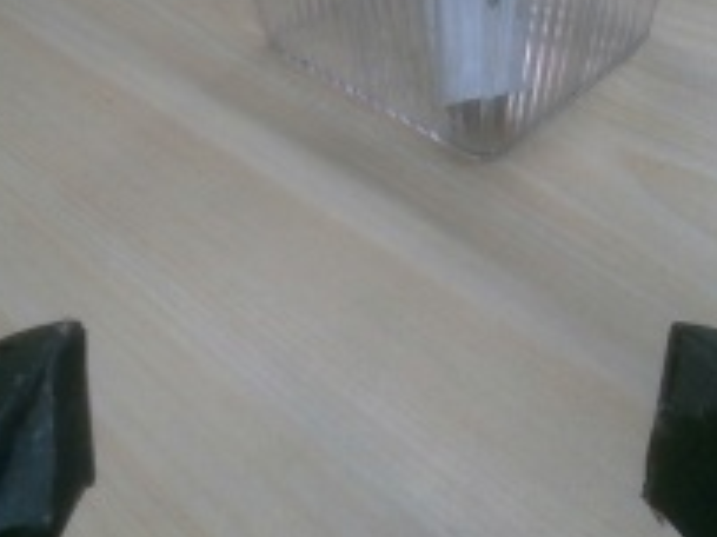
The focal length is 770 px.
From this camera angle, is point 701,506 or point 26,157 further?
point 26,157

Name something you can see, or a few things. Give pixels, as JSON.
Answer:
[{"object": "clear box", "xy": [460, 1]}]

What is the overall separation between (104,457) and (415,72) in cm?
12.8

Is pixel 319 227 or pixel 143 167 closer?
pixel 319 227

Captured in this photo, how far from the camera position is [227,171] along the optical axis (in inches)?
9.01

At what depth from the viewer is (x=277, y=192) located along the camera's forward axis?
8.71 inches

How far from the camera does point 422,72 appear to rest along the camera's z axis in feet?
0.69

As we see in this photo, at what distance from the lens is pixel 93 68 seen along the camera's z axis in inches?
10.63

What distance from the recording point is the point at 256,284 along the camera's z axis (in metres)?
0.20

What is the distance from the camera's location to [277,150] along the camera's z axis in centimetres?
23.3

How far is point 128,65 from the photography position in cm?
26.9

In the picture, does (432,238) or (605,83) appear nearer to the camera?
(432,238)

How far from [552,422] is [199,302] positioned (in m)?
0.09

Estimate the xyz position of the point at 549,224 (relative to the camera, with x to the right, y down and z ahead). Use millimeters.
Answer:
(49, -11, 205)

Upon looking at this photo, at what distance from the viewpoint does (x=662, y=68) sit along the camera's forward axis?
0.785 feet

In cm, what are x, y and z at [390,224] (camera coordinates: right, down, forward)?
(0.8, -1.2, 20.9)

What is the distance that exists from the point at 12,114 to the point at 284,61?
0.311ft
